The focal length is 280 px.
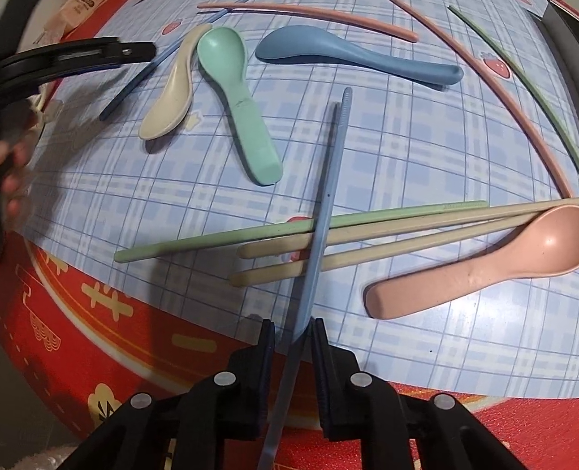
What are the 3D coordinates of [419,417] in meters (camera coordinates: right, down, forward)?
(0.037, 0.050, 0.058)

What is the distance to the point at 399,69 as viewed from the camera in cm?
14.8

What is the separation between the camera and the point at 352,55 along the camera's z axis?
0.153 meters

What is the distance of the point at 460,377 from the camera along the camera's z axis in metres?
0.106

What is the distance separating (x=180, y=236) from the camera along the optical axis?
15.4 cm

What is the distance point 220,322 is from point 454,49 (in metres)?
0.254

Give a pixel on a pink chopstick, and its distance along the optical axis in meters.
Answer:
(495, 88), 0.134 meters

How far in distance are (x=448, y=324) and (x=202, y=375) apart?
0.437ft

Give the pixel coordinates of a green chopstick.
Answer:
(533, 91)

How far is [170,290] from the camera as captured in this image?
0.148 meters

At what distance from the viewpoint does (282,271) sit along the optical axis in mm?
136

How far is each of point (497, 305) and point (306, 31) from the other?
20.7cm

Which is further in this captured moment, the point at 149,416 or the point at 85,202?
the point at 85,202

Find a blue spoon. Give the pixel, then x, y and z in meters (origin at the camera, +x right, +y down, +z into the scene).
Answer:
[338, 55], at (0.032, -0.122, 0.155)

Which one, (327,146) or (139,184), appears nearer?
(327,146)

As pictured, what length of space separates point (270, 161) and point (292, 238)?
41mm

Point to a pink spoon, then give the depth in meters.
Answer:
[495,263], 0.099 meters

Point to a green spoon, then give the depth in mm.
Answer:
(235,93), 147 mm

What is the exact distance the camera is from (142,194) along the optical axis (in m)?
0.169

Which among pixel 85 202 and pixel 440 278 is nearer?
pixel 440 278

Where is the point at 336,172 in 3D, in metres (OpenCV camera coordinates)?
(0.024, -0.033, 0.139)

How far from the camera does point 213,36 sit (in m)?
0.170

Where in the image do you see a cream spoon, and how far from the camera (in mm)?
[172,93], 172 mm
